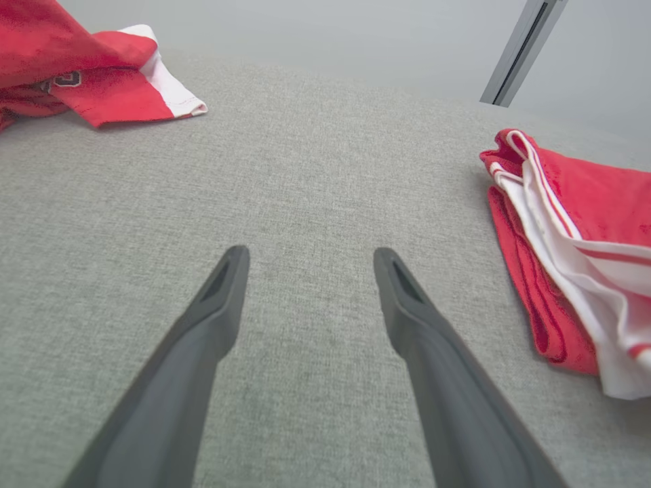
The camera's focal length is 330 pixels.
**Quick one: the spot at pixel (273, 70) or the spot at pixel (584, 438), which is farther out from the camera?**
The spot at pixel (273, 70).

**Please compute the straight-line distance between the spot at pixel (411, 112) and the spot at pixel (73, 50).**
269 millimeters.

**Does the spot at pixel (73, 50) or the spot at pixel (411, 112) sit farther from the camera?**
The spot at pixel (411, 112).

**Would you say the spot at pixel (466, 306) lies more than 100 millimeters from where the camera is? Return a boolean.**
True

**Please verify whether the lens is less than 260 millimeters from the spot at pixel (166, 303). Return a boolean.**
True

